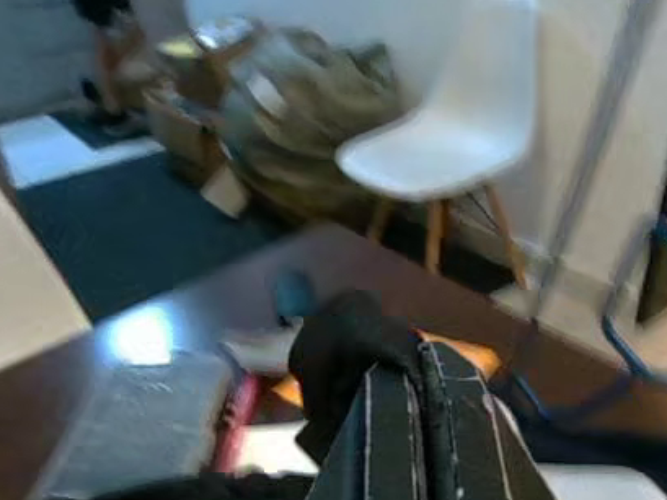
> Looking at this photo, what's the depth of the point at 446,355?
About 9.9 centimetres.
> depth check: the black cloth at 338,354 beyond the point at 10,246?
No.
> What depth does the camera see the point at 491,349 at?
About 55.2 centimetres.
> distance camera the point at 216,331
About 62.2 centimetres.
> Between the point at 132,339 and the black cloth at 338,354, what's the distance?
About 55.4 centimetres.
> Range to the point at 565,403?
About 48.5 centimetres.
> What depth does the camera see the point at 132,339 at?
About 62.7 centimetres.
